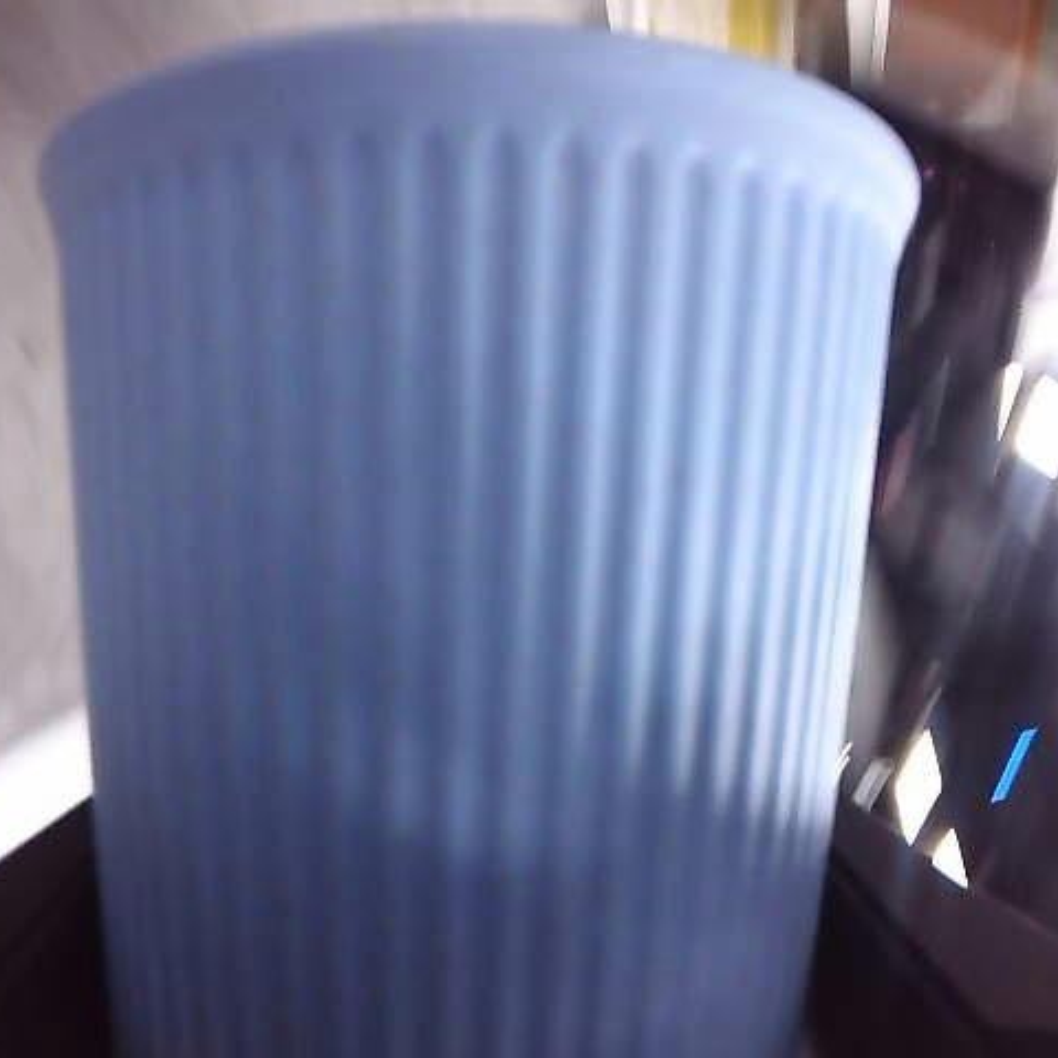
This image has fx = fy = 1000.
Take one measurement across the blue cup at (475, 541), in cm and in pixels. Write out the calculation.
True span ≈ 5.9 cm
Endpoints: (82, 541), (862, 541)
Span in the image = 862 - 82 = 780 px
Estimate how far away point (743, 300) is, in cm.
6.4
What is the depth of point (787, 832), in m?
0.07
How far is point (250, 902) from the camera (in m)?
0.07
